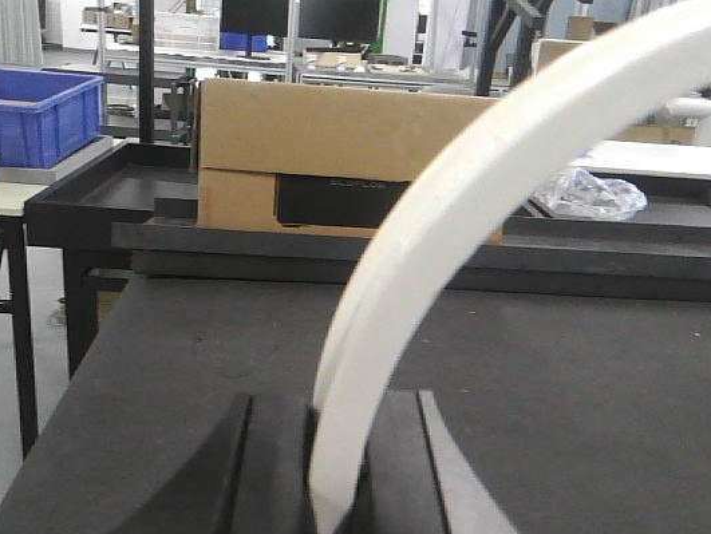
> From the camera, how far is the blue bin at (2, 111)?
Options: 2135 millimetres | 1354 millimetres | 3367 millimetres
1354 millimetres
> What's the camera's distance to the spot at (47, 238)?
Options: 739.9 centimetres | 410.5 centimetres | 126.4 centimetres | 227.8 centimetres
126.4 centimetres
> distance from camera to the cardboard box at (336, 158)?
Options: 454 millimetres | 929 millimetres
929 millimetres
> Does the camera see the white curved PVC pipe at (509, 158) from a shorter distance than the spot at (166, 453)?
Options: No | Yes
Yes
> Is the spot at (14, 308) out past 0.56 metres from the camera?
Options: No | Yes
Yes
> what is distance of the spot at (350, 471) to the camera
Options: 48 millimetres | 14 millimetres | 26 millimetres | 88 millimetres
88 millimetres
